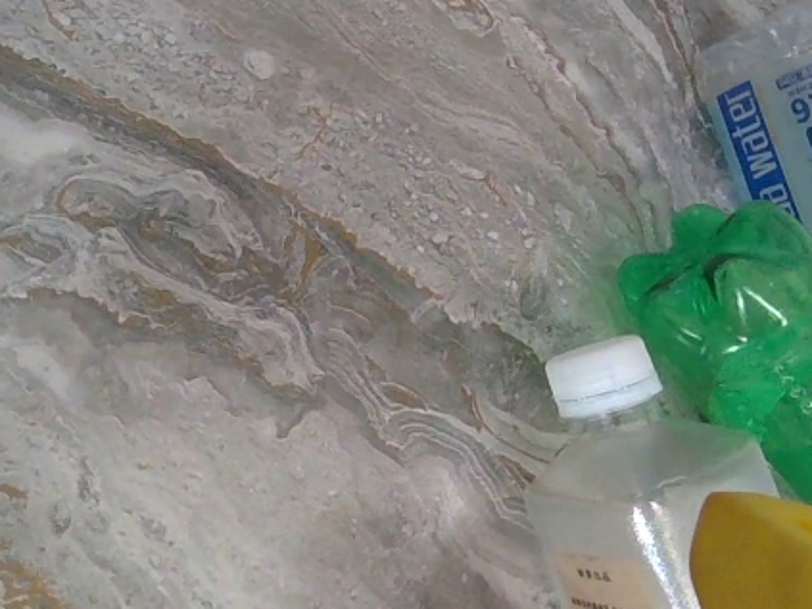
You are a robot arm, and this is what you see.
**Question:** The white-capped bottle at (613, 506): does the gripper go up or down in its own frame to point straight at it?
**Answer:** Down.

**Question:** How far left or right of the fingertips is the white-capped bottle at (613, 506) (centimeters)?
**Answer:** Right: 8.1 cm.

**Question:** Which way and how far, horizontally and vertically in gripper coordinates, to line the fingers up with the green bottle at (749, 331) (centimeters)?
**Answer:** Right: 13.6 cm, down: 4.9 cm.

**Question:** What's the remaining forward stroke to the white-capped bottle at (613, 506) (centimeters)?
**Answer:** Approximately 8.4 cm.

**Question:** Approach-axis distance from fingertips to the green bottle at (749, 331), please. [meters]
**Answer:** Approximately 0.131 m.

